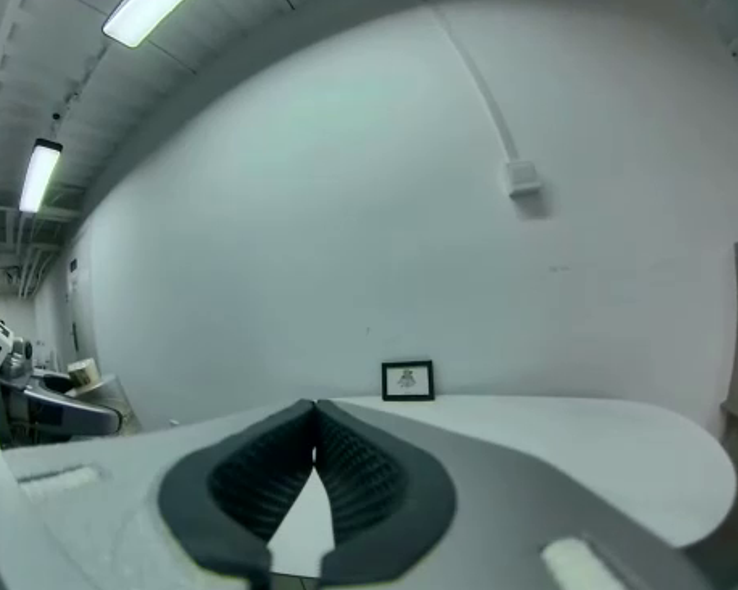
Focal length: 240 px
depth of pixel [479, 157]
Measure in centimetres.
66.6

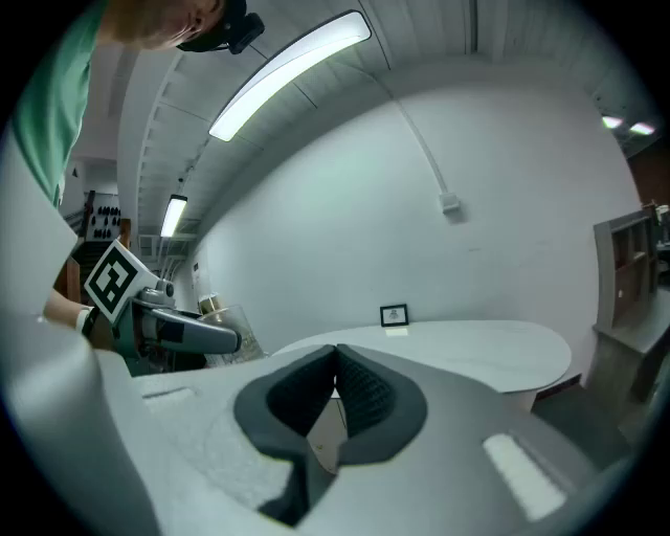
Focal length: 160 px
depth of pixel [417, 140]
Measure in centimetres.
73.9

